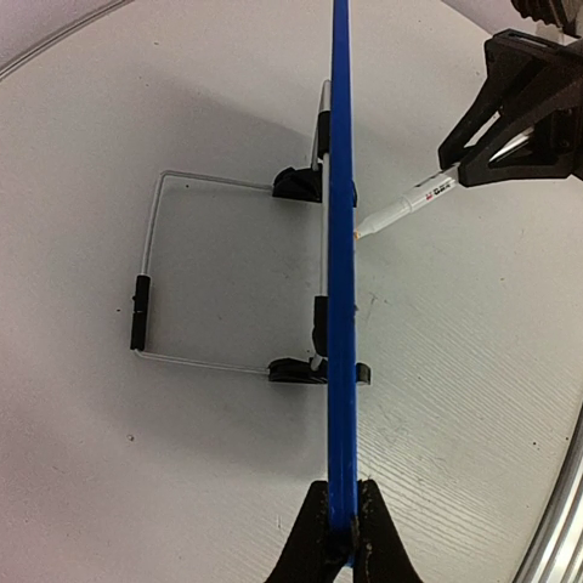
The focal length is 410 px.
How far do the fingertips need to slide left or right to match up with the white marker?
About 1.8 inches to the right, I think.

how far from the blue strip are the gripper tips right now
I estimate 0.9 inches.

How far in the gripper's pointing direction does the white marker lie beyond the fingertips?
Roughly 5.3 inches ahead of the tips.

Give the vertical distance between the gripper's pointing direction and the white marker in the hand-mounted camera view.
That's 1.9 inches up, gripper frame.

